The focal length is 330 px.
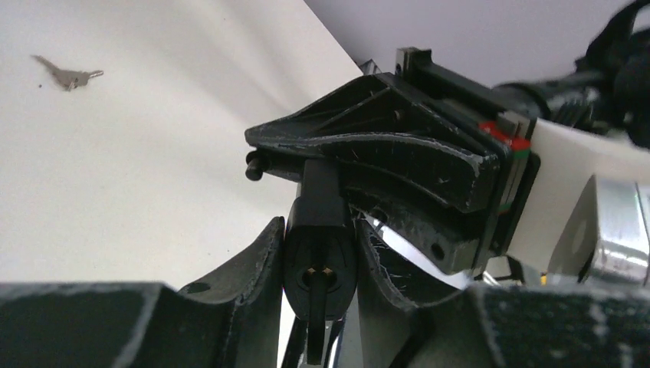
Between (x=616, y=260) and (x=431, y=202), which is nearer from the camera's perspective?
(x=616, y=260)

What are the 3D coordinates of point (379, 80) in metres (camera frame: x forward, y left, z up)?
(0.166, -0.026, 0.053)

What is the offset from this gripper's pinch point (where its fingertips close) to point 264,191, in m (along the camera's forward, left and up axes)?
(0.270, 0.078, 0.009)

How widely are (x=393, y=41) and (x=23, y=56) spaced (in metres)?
0.60

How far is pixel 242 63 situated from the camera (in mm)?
453

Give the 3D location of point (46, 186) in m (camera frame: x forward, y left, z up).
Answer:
(0.259, 0.223, -0.002)

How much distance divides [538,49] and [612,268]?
708 mm

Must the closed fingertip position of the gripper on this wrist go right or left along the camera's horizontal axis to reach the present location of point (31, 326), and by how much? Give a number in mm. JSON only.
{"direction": "left", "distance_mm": 26}

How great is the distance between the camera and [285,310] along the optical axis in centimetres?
39.5

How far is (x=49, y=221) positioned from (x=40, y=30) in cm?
17.0

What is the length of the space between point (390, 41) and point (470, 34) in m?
0.16

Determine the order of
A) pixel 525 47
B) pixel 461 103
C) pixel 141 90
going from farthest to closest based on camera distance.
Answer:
pixel 525 47 > pixel 141 90 > pixel 461 103

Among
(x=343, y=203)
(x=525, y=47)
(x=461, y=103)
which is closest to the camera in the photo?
(x=343, y=203)

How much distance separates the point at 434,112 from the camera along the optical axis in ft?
0.46

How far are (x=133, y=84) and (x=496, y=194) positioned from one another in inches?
13.76

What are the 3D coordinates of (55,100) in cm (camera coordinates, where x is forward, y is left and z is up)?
(27.9, 23.3, 7.2)

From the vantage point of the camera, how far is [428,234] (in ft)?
0.48

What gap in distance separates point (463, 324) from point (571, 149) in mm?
113

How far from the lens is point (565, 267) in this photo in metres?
0.12

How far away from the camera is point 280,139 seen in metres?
0.16

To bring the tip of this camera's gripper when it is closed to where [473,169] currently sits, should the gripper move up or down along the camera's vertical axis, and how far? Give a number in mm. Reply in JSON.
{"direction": "up", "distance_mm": 24}

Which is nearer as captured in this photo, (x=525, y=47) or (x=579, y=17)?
(x=579, y=17)

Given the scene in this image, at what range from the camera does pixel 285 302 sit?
39.7cm

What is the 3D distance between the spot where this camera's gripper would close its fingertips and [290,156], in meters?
0.04

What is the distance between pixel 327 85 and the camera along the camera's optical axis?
23.38 inches

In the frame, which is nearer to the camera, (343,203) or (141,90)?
(343,203)

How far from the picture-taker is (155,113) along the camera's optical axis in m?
0.34
